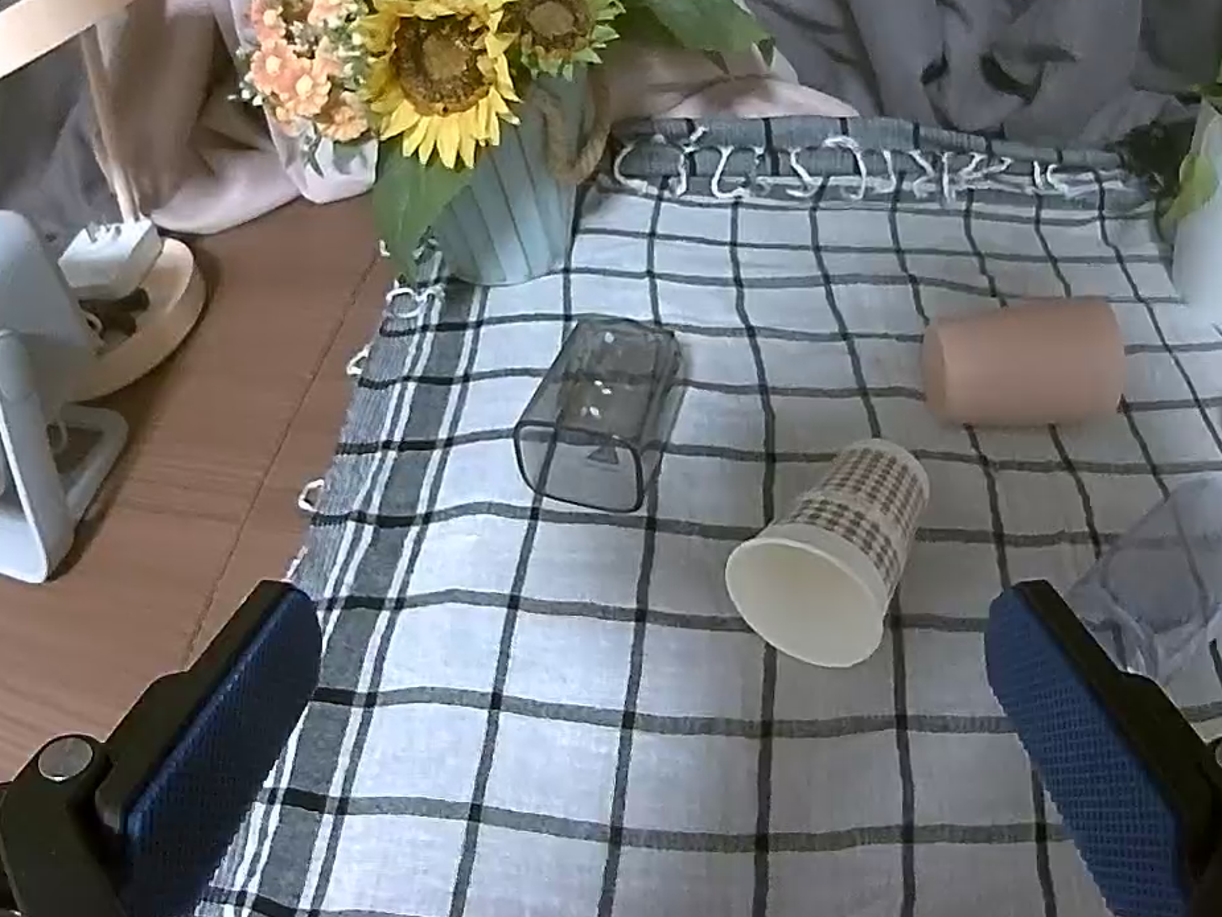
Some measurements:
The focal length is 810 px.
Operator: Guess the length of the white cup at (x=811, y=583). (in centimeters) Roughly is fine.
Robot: 10 centimeters
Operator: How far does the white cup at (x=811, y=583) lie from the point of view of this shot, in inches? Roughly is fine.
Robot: 13 inches
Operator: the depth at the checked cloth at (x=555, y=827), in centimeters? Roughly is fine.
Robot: 29 centimeters
